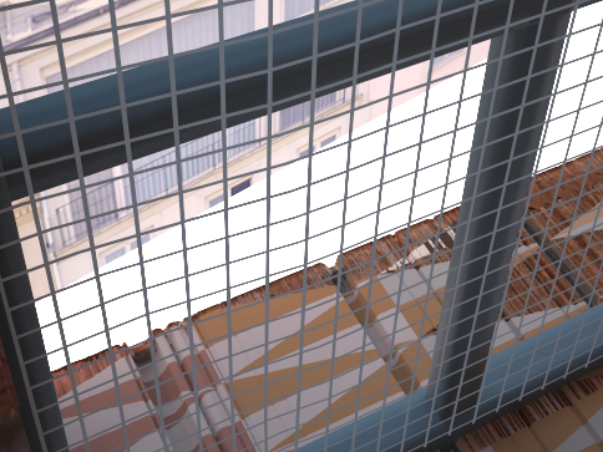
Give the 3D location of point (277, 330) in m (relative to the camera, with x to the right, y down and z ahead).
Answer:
(-0.02, 0.08, 0.89)

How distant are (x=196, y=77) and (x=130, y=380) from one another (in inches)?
17.6

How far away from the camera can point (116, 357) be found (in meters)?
0.87

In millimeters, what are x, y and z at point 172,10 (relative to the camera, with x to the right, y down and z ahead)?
(-636, -1055, 5324)

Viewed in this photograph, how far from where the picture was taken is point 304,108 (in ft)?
21.5

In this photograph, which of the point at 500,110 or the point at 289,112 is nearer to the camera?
the point at 500,110

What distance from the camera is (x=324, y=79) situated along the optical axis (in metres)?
0.48

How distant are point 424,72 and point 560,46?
22.0ft

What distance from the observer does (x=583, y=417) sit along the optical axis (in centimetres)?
85

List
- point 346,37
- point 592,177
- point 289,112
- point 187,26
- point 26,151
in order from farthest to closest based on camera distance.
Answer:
1. point 289,112
2. point 187,26
3. point 592,177
4. point 346,37
5. point 26,151

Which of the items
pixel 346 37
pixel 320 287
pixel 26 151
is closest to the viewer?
pixel 26 151

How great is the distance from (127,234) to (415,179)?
5872mm

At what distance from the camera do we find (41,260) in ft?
19.7

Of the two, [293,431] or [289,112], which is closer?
[293,431]

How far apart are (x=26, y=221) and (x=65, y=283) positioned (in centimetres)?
65

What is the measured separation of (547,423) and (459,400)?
0.46 feet

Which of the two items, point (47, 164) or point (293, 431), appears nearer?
point (47, 164)

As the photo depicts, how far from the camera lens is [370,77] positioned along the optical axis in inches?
19.5

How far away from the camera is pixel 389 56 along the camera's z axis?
0.49 meters

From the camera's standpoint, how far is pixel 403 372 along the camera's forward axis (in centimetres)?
88

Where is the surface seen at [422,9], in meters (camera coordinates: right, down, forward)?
(0.05, -0.10, 0.49)

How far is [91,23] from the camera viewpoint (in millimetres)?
5055

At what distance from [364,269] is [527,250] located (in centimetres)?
14
